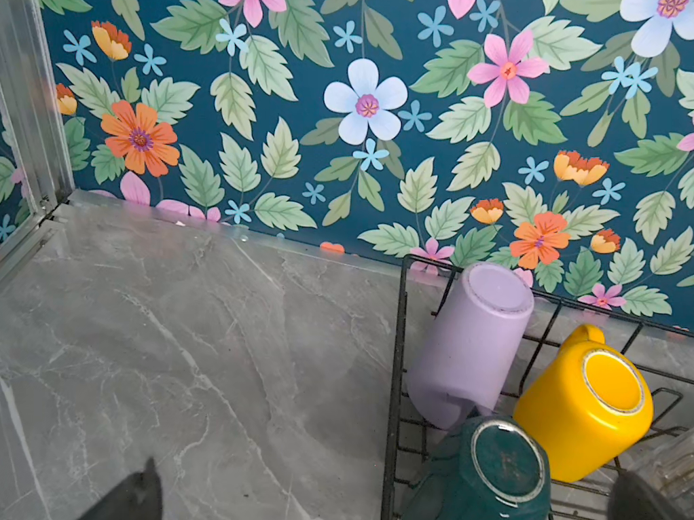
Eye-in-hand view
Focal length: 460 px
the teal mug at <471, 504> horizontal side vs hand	Right.
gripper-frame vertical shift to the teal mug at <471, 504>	Down 160 mm.
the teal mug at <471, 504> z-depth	264 mm.
